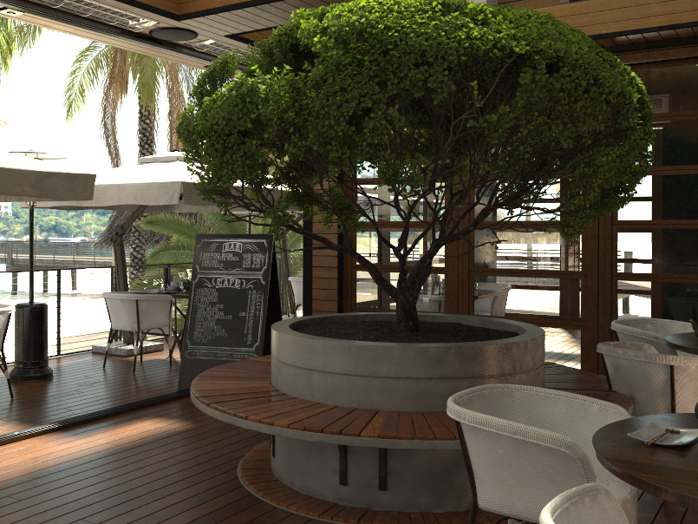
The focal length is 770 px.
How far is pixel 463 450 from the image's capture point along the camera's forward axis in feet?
9.46

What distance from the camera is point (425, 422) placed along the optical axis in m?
3.65

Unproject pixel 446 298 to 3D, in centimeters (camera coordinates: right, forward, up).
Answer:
(95, 760, -36)

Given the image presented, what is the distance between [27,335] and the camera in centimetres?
712

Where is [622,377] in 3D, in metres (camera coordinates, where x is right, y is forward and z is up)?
(1.50, 4.34, -0.64)

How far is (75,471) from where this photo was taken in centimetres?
450

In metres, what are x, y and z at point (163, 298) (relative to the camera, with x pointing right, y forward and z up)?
(-1.91, 7.83, -0.37)

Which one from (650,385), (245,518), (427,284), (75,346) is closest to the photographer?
(245,518)

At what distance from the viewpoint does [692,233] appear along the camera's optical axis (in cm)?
648

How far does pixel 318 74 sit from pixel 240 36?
3.11 metres

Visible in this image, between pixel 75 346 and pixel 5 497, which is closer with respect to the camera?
pixel 5 497

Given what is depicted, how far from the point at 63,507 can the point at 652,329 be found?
4219 mm

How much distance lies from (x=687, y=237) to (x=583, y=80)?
11.8ft

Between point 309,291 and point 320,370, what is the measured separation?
422cm

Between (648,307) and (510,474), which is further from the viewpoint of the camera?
(648,307)

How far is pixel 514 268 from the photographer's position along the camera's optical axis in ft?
23.8

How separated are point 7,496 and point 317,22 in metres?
2.94

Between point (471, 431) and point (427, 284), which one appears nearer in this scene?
point (471, 431)

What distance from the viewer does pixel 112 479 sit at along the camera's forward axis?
172 inches

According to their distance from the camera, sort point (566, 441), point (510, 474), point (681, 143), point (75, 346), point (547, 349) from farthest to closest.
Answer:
1. point (75, 346)
2. point (547, 349)
3. point (681, 143)
4. point (510, 474)
5. point (566, 441)

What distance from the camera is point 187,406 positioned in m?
6.20

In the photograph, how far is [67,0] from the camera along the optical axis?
200 inches

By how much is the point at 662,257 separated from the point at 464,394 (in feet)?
13.7
